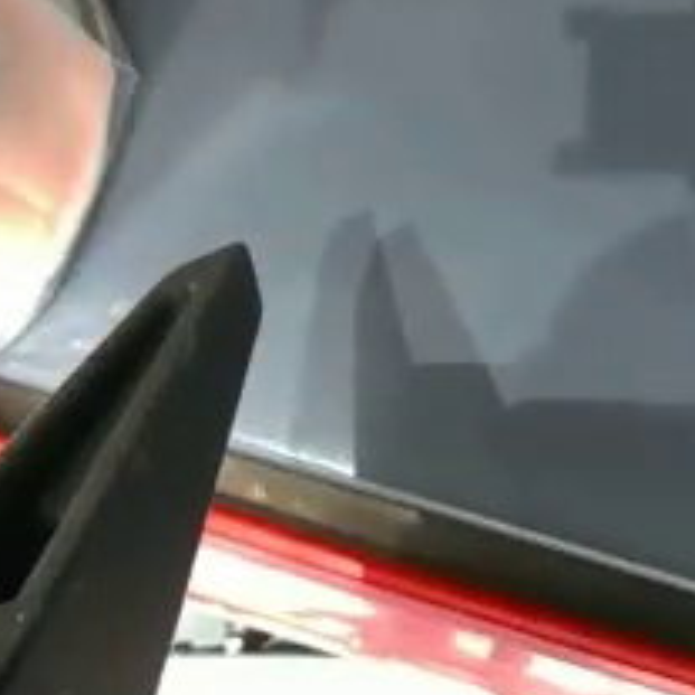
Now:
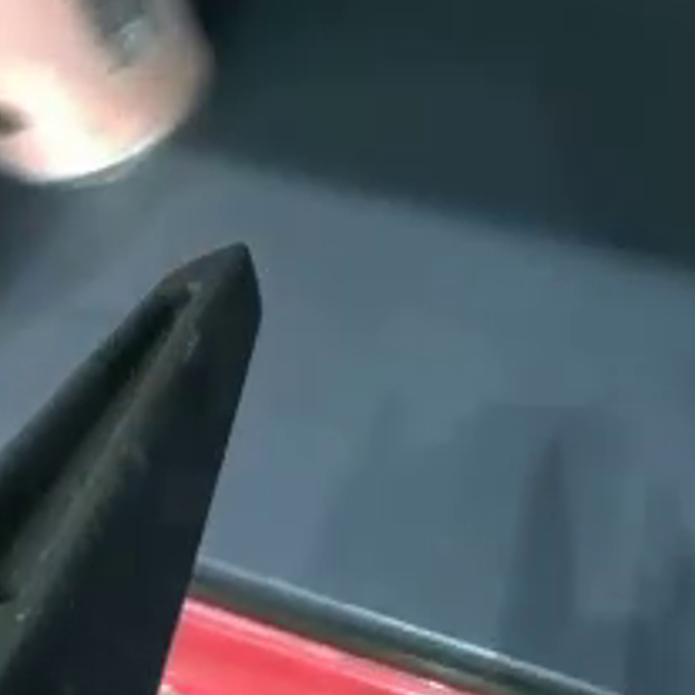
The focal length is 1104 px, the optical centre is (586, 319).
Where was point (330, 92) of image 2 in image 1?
out of view
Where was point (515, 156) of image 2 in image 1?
out of view
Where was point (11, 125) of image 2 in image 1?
out of view
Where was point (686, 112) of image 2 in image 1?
out of view
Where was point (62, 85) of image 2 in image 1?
out of view
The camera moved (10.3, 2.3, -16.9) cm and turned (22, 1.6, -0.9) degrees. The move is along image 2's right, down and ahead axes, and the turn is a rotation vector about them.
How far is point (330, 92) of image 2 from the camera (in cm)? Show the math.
Same point in image 1: out of view, so can't triangulate
Estimated depth ≈ 39.5 cm
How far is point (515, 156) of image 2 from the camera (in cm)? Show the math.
Same point in image 1: out of view, so can't triangulate
Estimated depth ≈ 38.4 cm
